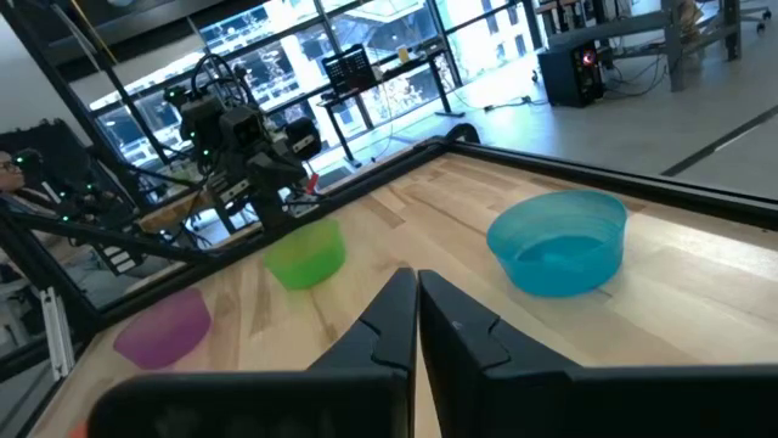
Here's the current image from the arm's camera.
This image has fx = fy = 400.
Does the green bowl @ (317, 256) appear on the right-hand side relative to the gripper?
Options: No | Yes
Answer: No
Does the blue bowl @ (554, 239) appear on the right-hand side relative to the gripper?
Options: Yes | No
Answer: Yes
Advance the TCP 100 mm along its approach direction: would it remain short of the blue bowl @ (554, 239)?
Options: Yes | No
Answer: Yes
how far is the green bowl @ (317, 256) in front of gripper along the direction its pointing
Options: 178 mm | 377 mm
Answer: 377 mm
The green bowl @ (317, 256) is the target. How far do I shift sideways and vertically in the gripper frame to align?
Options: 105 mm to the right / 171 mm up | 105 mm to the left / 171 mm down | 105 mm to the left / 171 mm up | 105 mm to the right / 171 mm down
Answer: 105 mm to the left / 171 mm down
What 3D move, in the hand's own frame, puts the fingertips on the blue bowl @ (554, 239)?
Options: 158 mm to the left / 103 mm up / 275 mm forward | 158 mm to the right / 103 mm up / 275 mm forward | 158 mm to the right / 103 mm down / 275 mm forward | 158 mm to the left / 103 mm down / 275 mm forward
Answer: 158 mm to the right / 103 mm down / 275 mm forward
